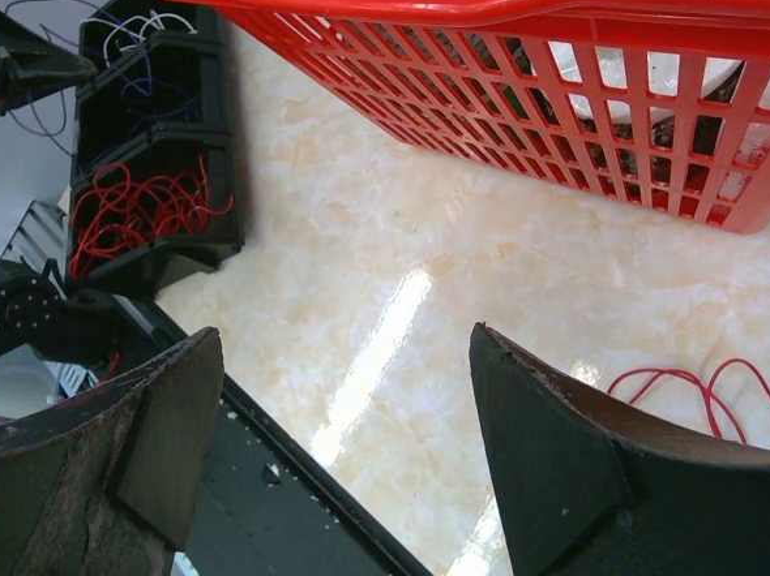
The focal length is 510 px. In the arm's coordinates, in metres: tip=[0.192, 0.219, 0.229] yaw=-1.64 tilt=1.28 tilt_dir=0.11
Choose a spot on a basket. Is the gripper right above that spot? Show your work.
Basket: at (384, 34)
Spot straight below the gripper: (520, 404)
Offset right in the image ≈ -0.001 m
Offset up in the image ≈ 0.139 m
Image right, in the arm's axes = (cos(yaw), sin(yaw)) = (cos(-1.64), sin(-1.64)) = (-0.069, -0.998)
Image up, in the arm's axes = (-sin(yaw), cos(yaw)) = (0.998, -0.069)
Move = offset right × image right + offset up × image up = -0.001 × (-0.069, -0.998) + 0.139 × (0.998, -0.069) = (0.139, -0.009) m
New position = tip + move = (0.192, 0.219) + (0.139, -0.009) = (0.331, 0.210) m
Distance to move = √(0.139² + (-0.009)²) = 0.139 m
Lined up (within 0.02 m)? 0.139 ≥ 0.02, so no
